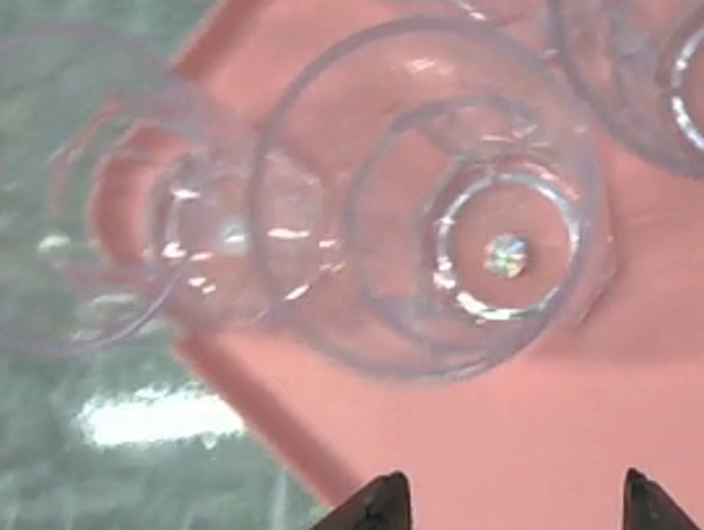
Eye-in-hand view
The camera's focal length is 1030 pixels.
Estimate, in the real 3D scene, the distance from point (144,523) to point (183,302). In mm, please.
78 mm.
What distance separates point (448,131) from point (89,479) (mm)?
174 mm.
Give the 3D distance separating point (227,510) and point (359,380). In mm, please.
66 mm.
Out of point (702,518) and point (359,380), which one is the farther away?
Point (359,380).
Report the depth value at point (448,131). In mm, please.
328 mm.
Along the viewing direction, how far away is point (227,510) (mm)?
350 mm.
